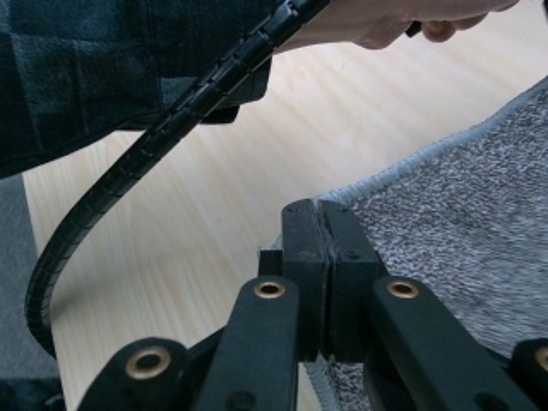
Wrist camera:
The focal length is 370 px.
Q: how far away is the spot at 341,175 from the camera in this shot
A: Looks like 0.285 metres.
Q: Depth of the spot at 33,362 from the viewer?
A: 1.062 metres.
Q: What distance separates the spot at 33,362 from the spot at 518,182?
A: It's about 1.268 metres.
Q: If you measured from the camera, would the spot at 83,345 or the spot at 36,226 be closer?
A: The spot at 83,345, by the look of it.
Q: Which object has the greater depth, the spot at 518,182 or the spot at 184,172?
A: The farther one is the spot at 184,172.
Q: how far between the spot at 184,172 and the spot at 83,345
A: Close to 0.140 metres.
